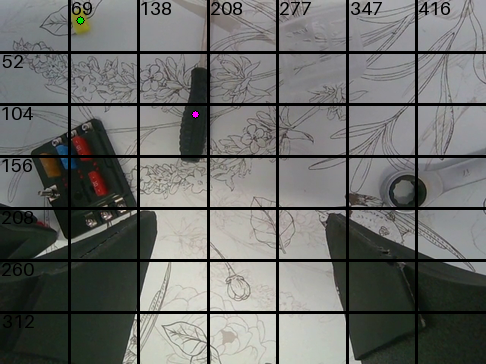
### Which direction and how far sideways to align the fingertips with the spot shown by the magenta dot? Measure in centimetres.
left: 3.3

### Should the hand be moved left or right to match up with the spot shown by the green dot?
left

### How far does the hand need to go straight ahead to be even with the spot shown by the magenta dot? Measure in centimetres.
10.6

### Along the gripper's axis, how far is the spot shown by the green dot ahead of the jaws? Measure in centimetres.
19.0

